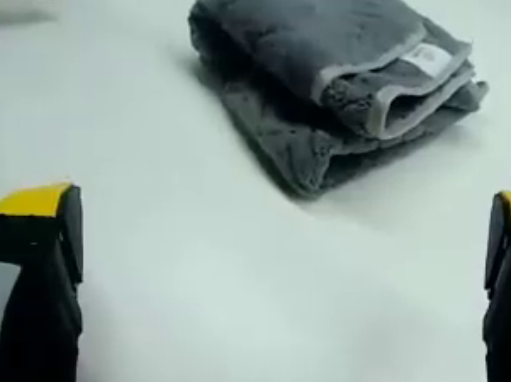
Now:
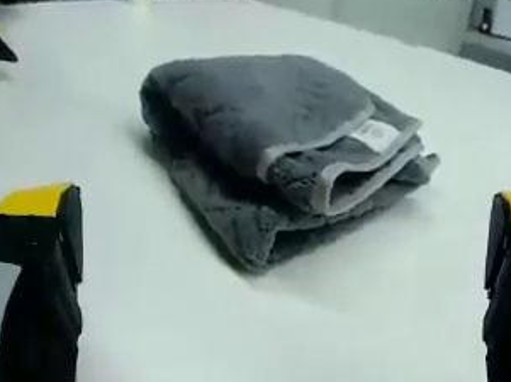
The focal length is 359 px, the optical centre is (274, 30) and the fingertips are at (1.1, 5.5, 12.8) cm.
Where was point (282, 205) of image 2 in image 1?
[336, 128]
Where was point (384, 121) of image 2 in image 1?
[436, 45]
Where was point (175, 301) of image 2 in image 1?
[227, 229]
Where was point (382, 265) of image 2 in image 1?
[433, 192]
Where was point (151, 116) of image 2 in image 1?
[201, 42]
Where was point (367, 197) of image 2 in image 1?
[419, 123]
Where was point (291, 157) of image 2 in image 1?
[345, 78]
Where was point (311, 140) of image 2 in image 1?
[365, 61]
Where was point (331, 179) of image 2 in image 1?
[387, 101]
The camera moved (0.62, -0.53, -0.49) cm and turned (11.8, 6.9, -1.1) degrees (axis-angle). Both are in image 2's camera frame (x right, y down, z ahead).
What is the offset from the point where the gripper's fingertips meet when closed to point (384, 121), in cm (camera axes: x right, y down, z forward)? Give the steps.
In image 1: (436, 45)
Lens distortion: too large to triangulate
Depth by eye ~ 25.8 cm
Right of the camera ~ 8.4 cm
Down from the camera ~ 6.9 cm
From the fingertips = (right, down, depth) - fingertips = (8.4, 6.9, 25.8) - (1.1, 5.5, 12.8) = (7.3, 1.4, 13.0) cm
Between the fingers? no
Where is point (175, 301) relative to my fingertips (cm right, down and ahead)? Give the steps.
In image 1: (227, 229)
Lens distortion: too large to triangulate
Depth by eye ~ 13.7 cm
Right of the camera ~ -4.9 cm
Down from the camera ~ 13.6 cm
From the fingertips = (right, down, depth) - fingertips = (-4.9, 13.6, 13.7) - (1.1, 5.5, 12.8) = (-6.0, 8.1, 0.9) cm
Between the fingers? no
